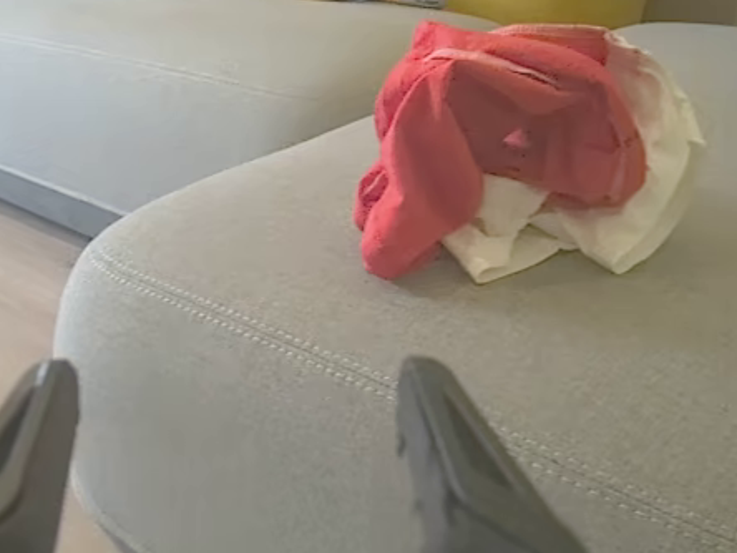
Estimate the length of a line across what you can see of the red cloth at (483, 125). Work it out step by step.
Actual size ≈ 12.4 cm
Opposite edges: (379, 160), (614, 83)
Size in pixels = √((614 − 379)² + (160 − 83)²) = 247 px
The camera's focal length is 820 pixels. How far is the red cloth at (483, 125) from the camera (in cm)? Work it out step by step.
Distance = focal length × actual size / size in pixels = 820 × 12.4 / 247 = 41.2 cm
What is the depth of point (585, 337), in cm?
41.8
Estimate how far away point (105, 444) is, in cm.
59.9
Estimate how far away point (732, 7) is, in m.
1.35
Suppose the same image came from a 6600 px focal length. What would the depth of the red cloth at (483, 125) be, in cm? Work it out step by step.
Distance = focal length × actual size / size in pixels = 6600 × 12.4 / 247 = 331.3 cm
